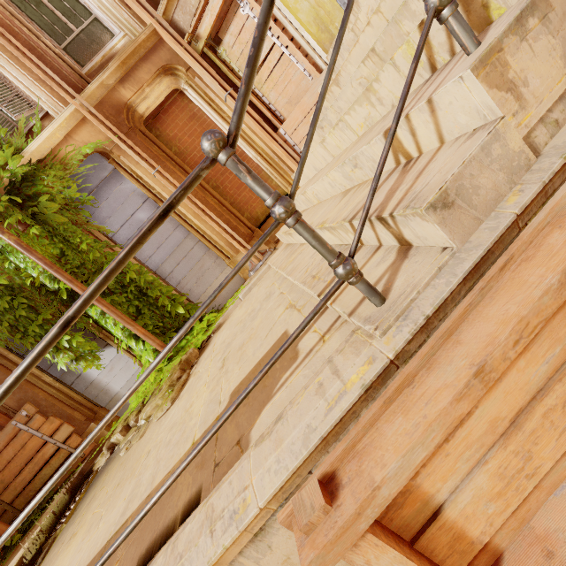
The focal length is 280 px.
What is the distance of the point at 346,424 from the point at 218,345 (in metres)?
3.36

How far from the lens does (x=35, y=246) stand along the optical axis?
17.0 feet

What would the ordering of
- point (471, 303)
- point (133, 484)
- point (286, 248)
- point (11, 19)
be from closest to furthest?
point (471, 303) → point (133, 484) → point (286, 248) → point (11, 19)

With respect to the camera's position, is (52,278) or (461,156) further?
(52,278)

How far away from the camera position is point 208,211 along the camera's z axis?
5910 mm

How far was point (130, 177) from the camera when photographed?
19.3 feet

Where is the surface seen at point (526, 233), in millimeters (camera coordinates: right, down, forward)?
(842, -173, 979)

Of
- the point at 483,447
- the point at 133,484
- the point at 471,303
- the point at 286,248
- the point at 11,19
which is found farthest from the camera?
the point at 11,19

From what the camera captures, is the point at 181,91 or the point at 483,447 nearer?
the point at 483,447

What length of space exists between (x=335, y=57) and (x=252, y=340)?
8.13 ft

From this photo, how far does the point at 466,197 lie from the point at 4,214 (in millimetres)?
7093

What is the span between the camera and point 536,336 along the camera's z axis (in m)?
1.04

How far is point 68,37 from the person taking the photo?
576cm

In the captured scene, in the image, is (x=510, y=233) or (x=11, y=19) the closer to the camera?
(x=510, y=233)

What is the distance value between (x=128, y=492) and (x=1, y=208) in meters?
5.31

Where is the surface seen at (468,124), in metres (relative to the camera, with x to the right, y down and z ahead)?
(0.80, -0.68, 1.22)

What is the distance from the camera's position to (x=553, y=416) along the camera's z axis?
3.56ft

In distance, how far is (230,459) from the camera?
5.49 feet

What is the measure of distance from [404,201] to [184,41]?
6.63 metres

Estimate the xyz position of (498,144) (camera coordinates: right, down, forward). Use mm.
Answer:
(838, -539, 1102)

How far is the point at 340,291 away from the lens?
1708 mm

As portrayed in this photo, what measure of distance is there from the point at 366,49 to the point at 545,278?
3.30m

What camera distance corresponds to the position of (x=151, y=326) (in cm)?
551
